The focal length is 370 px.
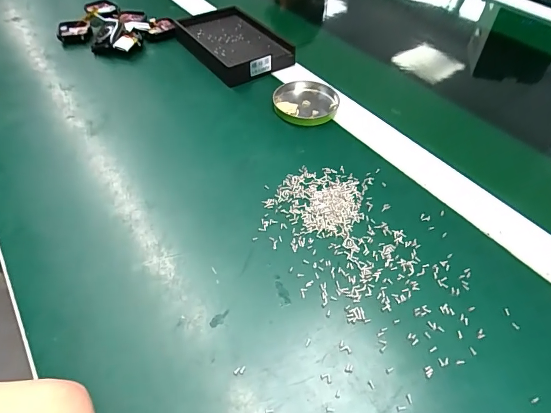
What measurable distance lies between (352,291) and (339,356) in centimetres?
4.4

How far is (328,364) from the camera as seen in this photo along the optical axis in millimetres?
212

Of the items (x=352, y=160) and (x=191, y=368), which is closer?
(x=191, y=368)

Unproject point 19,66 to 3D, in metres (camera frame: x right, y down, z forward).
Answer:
(-0.314, -0.172, 0.451)

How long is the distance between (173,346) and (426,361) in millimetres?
150

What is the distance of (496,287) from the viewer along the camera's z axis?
0.810 ft

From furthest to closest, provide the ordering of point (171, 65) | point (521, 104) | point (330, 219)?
1. point (521, 104)
2. point (171, 65)
3. point (330, 219)

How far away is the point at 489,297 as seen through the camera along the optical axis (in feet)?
0.792

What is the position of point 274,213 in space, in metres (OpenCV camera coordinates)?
(0.000, 0.006, 0.283)

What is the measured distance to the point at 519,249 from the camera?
267mm

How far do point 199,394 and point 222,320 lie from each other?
0.043m

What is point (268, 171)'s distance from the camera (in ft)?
1.030

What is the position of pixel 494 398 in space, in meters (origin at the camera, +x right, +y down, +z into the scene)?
(0.121, 0.106, 0.202)

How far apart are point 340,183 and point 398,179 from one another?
52mm

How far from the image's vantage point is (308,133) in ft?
1.167

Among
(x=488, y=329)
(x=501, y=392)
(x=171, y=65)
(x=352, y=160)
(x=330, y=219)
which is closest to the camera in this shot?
(x=501, y=392)

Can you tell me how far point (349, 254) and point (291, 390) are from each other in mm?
99

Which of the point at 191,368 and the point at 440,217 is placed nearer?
the point at 191,368

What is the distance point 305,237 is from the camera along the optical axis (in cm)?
26.9

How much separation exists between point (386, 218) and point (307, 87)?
182 mm

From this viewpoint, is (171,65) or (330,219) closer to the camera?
(330,219)

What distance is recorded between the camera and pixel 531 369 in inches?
8.36

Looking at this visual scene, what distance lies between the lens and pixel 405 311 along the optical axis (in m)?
0.235
